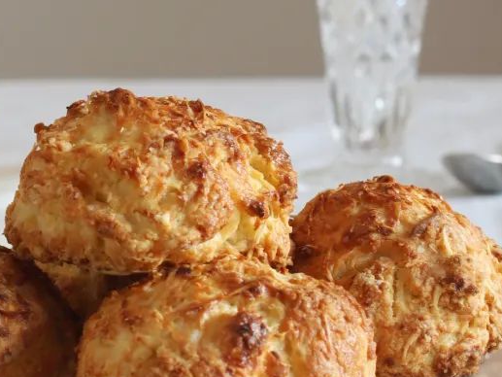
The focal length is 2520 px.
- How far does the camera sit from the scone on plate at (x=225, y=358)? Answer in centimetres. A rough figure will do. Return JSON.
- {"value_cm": 59}
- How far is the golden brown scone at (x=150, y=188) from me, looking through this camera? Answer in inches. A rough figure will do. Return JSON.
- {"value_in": 25}
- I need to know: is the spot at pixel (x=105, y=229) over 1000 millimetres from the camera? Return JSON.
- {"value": false}
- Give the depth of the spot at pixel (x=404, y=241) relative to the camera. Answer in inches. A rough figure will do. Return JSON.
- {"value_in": 26}
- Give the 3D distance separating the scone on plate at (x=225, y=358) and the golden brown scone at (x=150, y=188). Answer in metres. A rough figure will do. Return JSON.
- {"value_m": 0.05}
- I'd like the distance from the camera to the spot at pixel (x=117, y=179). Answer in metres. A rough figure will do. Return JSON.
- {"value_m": 0.63}
